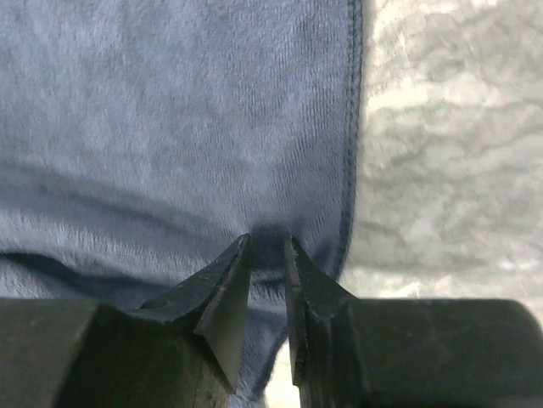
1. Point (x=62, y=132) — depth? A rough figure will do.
about 6 inches
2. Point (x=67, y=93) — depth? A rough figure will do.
about 6 inches
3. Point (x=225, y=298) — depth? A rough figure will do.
about 4 inches
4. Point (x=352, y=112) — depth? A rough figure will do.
about 5 inches
